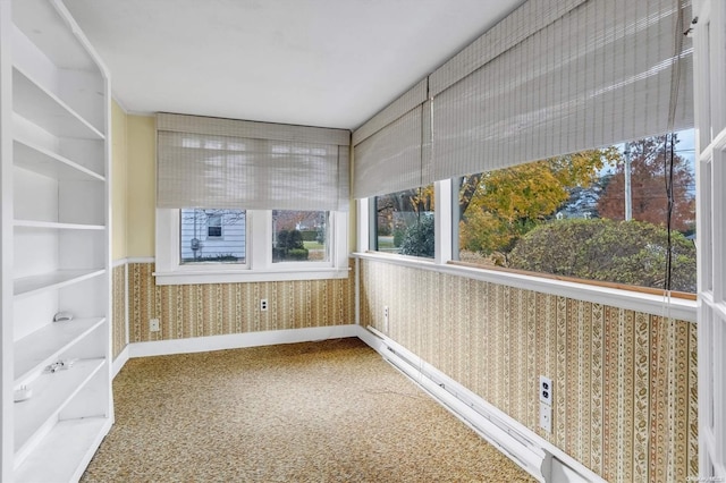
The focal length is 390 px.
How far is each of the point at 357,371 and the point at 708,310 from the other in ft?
8.22

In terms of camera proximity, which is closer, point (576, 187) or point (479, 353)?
point (576, 187)

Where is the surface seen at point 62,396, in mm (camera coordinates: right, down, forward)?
(-1387, 716, 1815)

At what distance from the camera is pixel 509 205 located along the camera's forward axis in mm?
2248

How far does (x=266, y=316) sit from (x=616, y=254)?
3.20m

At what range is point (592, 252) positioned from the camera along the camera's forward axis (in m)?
1.77

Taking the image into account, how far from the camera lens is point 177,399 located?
8.91 feet

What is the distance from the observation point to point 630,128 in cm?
144

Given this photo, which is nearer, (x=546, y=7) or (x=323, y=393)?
(x=546, y=7)

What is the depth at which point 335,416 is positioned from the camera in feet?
8.14

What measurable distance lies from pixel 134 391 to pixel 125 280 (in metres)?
1.12

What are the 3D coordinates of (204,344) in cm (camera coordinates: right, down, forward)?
(-153, 99, 380)

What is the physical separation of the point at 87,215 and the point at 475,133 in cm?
230

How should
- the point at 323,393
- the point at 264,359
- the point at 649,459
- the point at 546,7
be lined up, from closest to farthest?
the point at 649,459, the point at 546,7, the point at 323,393, the point at 264,359

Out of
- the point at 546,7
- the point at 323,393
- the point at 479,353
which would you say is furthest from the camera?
the point at 323,393

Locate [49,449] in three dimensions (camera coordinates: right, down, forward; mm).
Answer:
(-1572, 1043, 1968)

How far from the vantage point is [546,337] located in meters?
1.91

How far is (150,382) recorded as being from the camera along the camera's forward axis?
3.01 m

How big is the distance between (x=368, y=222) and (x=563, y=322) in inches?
104

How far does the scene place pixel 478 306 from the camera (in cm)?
238

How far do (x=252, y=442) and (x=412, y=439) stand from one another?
0.89 m

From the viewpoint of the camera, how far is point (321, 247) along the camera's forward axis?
430 centimetres

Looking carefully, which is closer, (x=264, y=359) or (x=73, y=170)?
(x=73, y=170)
